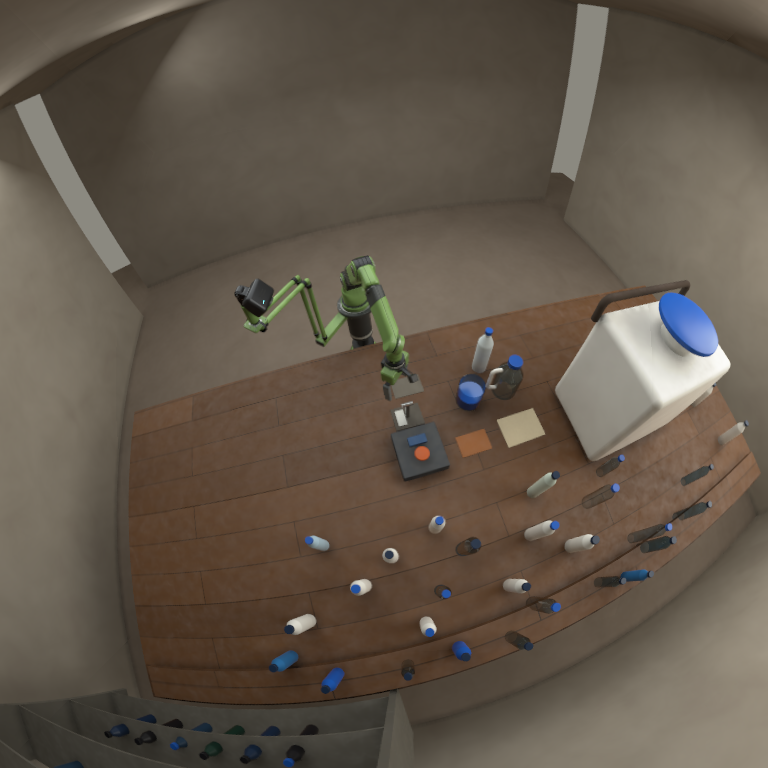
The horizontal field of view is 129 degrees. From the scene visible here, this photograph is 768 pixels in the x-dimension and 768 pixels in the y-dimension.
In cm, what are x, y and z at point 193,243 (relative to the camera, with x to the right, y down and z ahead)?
(-202.4, -149.3, 303.1)

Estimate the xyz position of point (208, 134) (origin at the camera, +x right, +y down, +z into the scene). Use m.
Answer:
(-1.542, -2.192, 2.159)

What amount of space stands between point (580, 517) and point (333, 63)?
3.515 m

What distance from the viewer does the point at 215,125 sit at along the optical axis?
6.935 ft

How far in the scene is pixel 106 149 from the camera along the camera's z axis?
1816 mm

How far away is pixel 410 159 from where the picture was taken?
115.72 inches

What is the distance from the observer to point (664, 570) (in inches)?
58.03

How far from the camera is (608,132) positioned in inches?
83.65

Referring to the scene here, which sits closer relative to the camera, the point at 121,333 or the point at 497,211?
the point at 121,333

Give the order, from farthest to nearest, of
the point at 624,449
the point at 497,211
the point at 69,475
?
the point at 497,211 → the point at 69,475 → the point at 624,449

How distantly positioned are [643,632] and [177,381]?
3.784 meters

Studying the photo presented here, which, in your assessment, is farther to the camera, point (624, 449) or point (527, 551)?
point (624, 449)

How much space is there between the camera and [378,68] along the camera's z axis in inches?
81.13

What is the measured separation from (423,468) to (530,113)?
376.4 centimetres

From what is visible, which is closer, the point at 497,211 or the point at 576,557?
the point at 576,557

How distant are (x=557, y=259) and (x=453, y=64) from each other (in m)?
2.185

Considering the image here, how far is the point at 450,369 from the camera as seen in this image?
150.1 centimetres

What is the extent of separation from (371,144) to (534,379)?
2722 millimetres

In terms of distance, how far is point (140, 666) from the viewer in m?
1.319

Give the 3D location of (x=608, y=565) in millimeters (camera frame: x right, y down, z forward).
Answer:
(842, 681, 962)

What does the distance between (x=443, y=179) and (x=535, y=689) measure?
4.379 m

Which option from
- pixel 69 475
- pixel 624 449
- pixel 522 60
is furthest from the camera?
pixel 522 60

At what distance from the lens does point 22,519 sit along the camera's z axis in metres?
1.020
